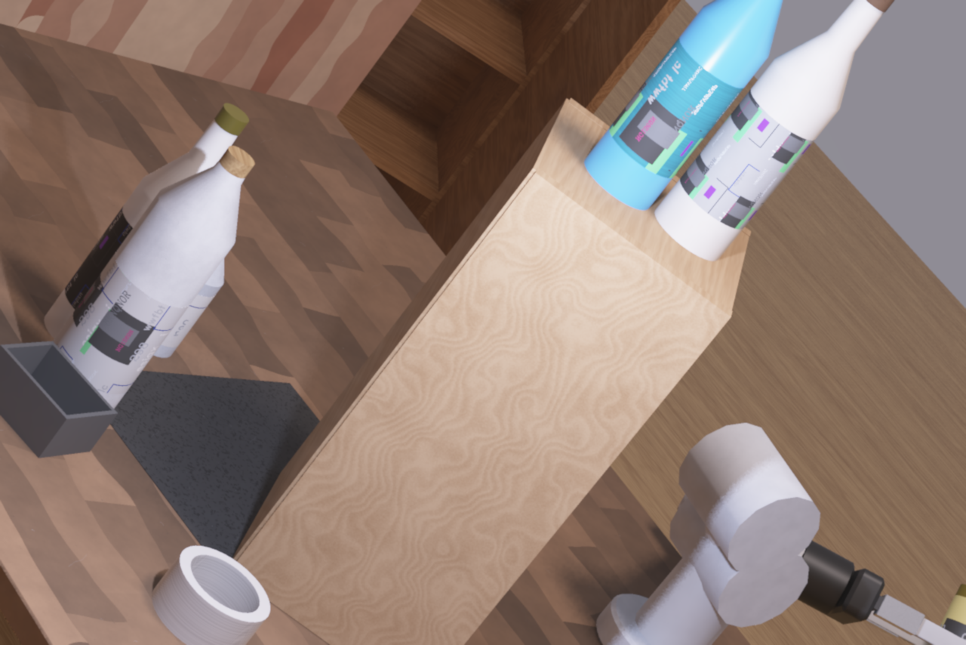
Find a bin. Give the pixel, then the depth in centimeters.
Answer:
[50,400], 294.0 centimeters

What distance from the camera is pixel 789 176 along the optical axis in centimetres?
790.2

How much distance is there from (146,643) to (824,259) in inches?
191.71

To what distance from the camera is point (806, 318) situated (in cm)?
708.1

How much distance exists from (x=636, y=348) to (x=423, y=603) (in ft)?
1.10

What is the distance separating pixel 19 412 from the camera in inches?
116.47

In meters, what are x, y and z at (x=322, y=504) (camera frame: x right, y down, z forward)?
(-0.152, 0.173, 2.961)

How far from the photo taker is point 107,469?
3014mm

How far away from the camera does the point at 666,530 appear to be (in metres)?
5.62

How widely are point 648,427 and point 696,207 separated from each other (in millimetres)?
3082

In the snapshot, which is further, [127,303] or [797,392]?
[797,392]

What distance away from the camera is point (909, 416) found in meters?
6.98

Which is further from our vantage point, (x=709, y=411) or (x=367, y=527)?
(x=709, y=411)

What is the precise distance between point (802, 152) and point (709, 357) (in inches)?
142.01

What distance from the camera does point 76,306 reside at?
123.77 inches

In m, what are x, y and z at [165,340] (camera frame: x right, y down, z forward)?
(-0.332, 0.019, 3.260)

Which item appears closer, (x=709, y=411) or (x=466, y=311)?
(x=466, y=311)

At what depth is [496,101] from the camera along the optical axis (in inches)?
188.90
